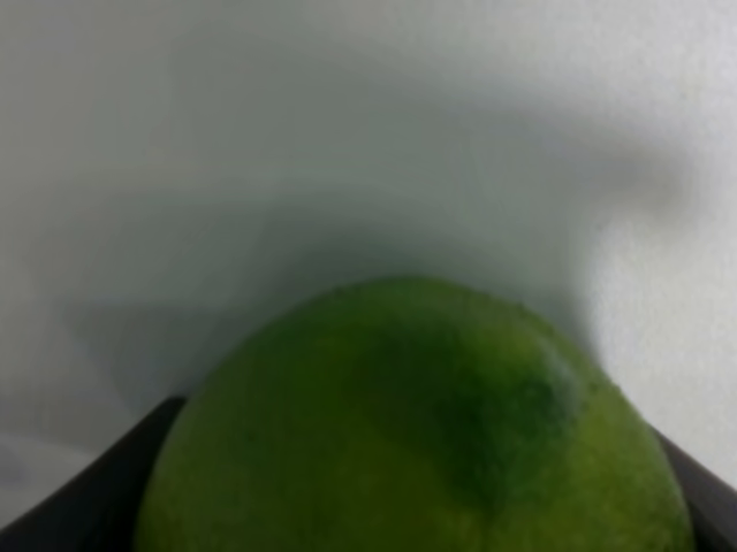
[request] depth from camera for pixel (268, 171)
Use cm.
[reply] Looks like 9.2 cm.
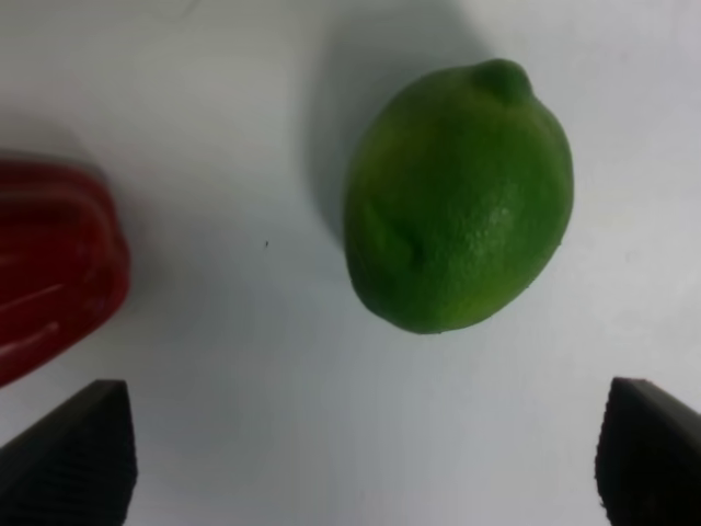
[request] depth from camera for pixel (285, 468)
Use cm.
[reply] Looks like 28.1 cm.
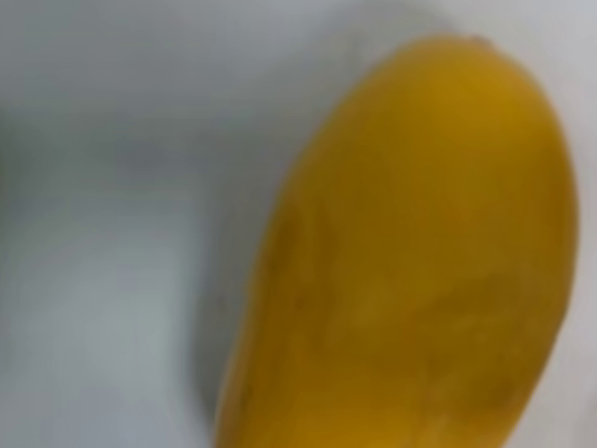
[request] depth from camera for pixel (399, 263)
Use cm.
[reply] Looks like 13.3 cm.
